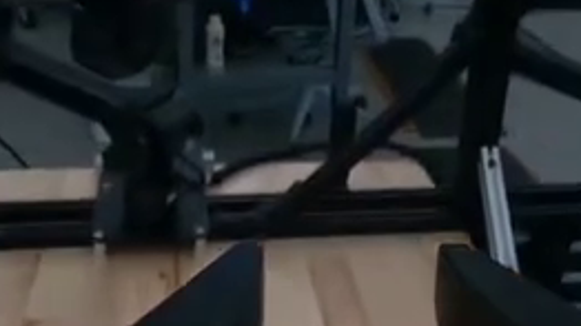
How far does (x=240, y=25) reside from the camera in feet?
9.235

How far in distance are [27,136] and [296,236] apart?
222.0cm

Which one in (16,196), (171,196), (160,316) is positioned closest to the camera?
(160,316)

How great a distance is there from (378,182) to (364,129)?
135 millimetres

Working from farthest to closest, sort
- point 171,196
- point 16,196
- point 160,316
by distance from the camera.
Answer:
point 16,196 → point 171,196 → point 160,316

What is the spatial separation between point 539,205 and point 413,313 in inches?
10.44

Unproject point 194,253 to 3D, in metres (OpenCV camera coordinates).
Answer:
(-0.104, 0.098, 0.777)

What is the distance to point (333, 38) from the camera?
278.4cm

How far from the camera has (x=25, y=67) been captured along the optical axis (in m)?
0.749

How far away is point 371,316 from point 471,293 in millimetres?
627

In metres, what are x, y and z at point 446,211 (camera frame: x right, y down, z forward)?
(0.186, 0.058, 0.855)

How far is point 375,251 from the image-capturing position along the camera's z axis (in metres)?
0.800

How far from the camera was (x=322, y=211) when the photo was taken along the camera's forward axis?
84.2cm

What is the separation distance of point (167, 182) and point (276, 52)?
2.126m

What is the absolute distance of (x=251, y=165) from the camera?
0.963 meters

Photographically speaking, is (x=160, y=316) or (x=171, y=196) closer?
(x=160, y=316)

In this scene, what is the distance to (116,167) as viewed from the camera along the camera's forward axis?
2.526ft

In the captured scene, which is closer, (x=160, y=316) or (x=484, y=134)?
(x=160, y=316)

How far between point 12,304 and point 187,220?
195mm

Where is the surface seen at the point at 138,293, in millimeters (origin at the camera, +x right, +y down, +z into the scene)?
(-150, 129, 710)

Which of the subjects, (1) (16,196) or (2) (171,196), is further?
(1) (16,196)

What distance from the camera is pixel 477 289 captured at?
0.087 m

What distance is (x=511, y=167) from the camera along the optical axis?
0.944 metres
